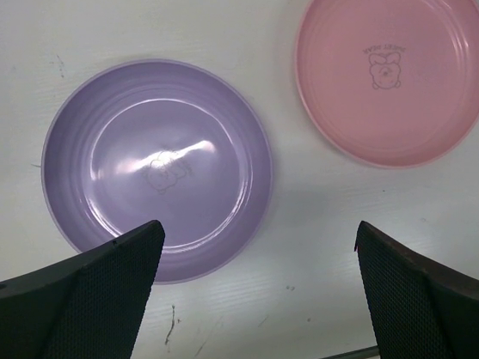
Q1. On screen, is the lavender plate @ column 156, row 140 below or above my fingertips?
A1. above

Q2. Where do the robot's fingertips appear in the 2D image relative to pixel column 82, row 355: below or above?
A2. above

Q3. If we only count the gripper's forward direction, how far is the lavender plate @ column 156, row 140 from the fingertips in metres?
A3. 0.152

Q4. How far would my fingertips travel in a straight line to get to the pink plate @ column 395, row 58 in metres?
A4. 0.274

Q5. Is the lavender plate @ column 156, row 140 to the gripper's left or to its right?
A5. left

